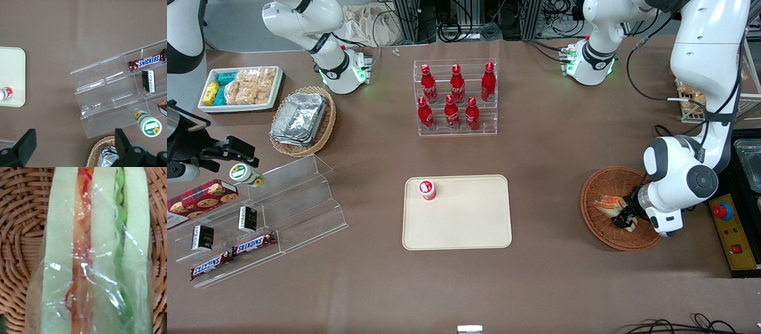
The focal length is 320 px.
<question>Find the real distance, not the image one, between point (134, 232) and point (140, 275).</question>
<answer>0.8 inches</answer>
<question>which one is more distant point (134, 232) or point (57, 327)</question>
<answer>Point (134, 232)</answer>
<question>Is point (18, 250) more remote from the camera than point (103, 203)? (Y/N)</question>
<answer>Y</answer>
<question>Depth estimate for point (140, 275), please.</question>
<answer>5.8 inches</answer>
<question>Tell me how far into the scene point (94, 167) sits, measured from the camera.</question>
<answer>6.5 inches</answer>
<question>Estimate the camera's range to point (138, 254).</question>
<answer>6.0 inches</answer>
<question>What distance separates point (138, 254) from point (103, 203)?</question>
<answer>1.2 inches</answer>
